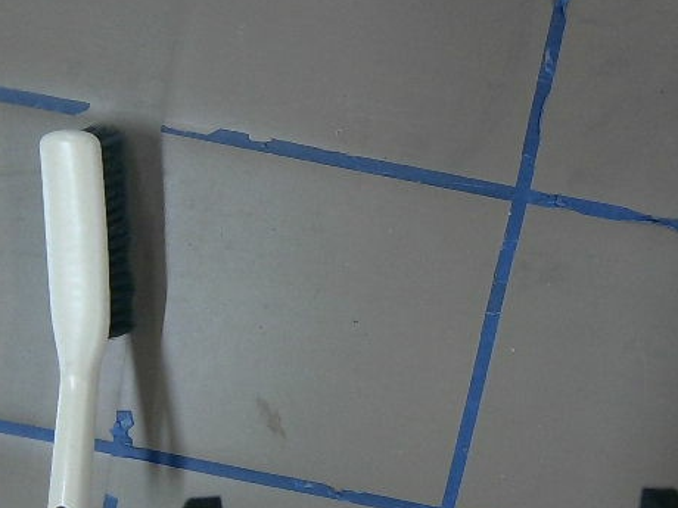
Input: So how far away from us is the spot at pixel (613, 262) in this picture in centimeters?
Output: 46.4 cm.
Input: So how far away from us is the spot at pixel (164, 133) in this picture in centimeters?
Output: 47.9 cm.
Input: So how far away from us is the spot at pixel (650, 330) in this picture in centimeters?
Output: 46.8 cm.
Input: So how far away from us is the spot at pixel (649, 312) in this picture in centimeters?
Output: 46.6 cm.
